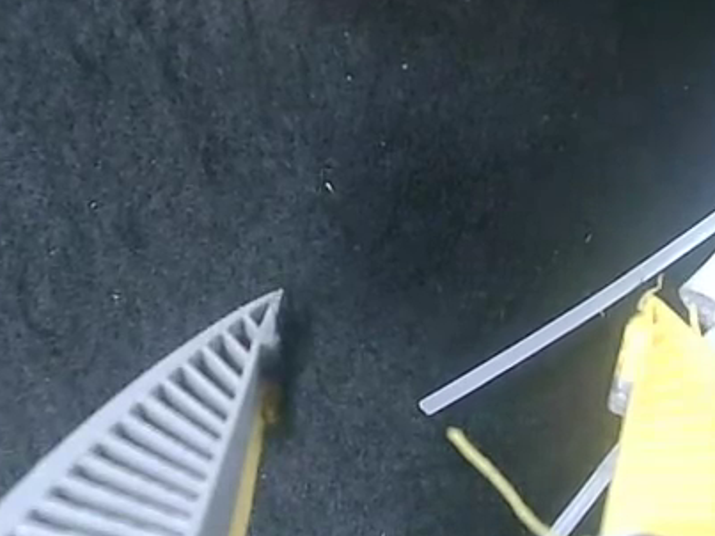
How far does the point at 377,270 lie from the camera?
0.168m

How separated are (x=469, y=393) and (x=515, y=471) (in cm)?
1.8

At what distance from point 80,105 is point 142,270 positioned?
1.48 inches

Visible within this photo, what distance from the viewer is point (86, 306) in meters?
0.173

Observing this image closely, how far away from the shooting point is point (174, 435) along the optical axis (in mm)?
102

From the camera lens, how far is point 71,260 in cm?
17.3

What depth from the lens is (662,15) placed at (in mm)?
162

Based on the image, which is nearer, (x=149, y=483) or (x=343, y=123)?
(x=149, y=483)

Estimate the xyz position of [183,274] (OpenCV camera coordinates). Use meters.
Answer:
(-0.036, 0.001, 0.171)

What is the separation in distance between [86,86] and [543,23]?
98mm

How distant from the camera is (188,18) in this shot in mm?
169

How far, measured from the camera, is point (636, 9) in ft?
0.531

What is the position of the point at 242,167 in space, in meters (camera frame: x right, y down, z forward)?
(-0.024, -0.021, 0.170)

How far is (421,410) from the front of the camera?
6.65 inches

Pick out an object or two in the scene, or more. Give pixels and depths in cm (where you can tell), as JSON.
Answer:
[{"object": "black table", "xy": [45, 105], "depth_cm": 17.3}, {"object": "thin clear tube", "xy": [595, 304]}]

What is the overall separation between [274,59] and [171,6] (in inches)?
0.98

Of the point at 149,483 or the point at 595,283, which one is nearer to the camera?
the point at 149,483
